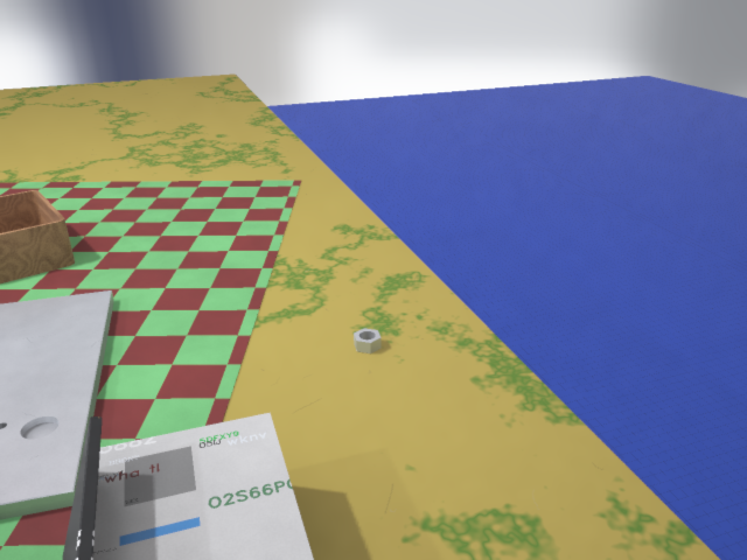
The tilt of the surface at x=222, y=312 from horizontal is 0°.
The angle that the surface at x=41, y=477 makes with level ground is 0°.
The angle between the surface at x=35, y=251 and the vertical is 0°.
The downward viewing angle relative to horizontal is 27°.
